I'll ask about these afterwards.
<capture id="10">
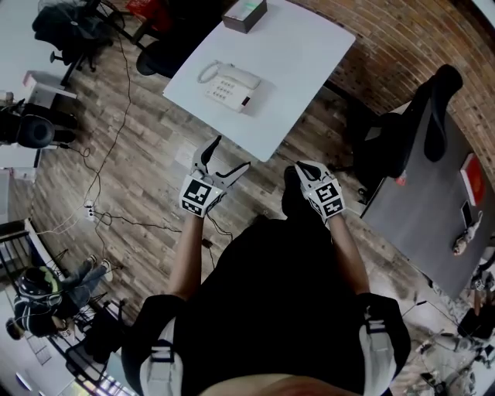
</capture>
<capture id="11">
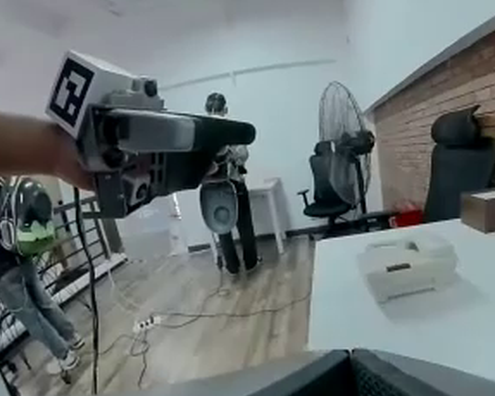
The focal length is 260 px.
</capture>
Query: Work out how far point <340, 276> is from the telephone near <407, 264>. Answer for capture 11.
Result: 20 cm
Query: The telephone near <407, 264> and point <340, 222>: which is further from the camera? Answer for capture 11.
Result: point <340, 222>
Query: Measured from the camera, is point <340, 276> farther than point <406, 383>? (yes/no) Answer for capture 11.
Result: yes
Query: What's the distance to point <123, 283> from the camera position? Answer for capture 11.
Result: 329 cm
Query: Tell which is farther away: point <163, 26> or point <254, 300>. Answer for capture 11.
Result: point <163, 26>
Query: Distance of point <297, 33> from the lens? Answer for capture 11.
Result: 314 cm
